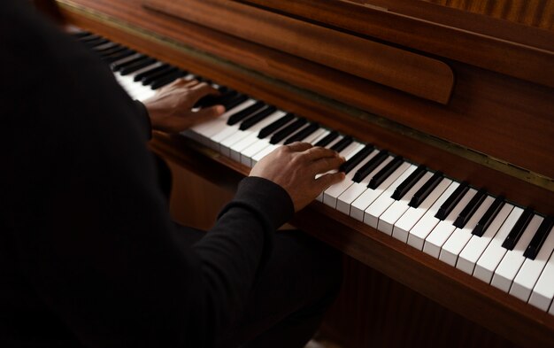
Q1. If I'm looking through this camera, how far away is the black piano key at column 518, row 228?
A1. It's 1199mm away.

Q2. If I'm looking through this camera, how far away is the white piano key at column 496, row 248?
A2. It's 1173mm away.

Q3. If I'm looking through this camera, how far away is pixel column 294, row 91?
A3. It's 1486mm away.

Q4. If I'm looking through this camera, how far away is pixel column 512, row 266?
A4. It's 1141mm away.

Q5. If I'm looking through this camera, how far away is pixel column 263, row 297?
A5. It's 1271mm away.

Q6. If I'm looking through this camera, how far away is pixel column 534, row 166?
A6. It's 1219mm away.

